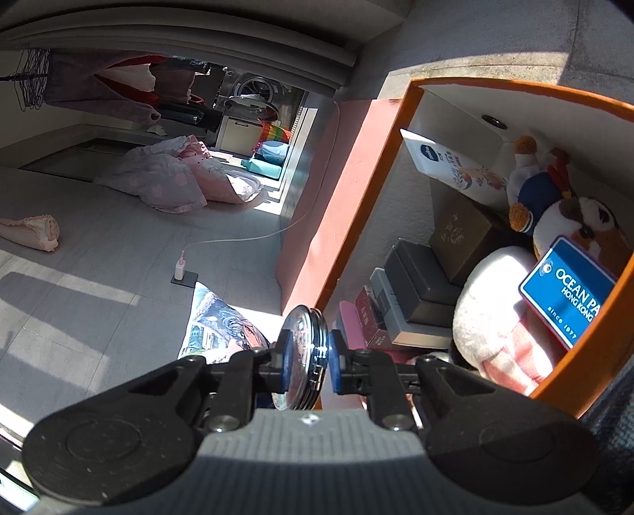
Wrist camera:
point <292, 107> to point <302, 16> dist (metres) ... 2.16
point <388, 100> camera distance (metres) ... 0.53
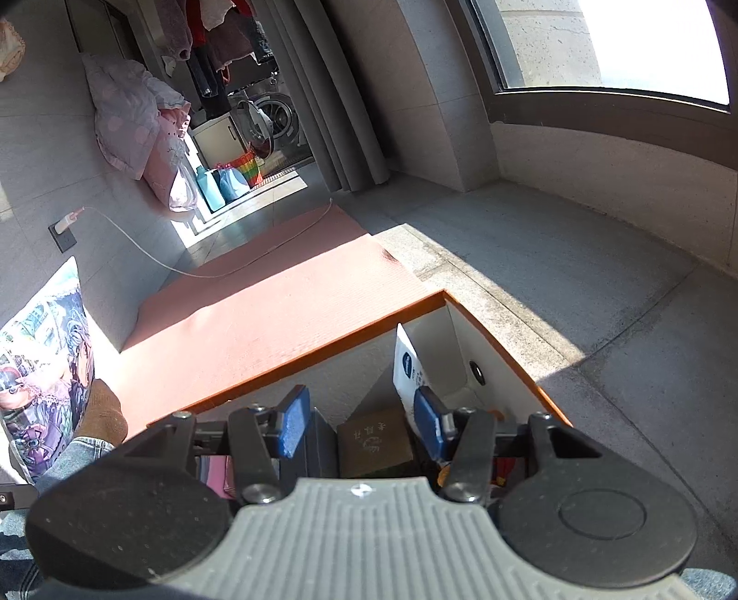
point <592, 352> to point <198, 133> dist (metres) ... 3.35
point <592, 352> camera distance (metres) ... 0.30
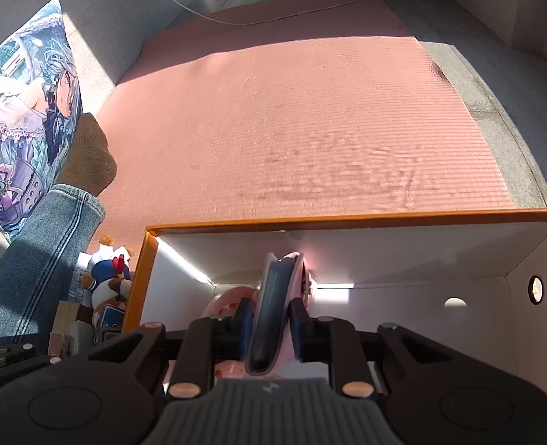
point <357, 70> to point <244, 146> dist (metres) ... 0.23
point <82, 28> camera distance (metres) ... 0.51
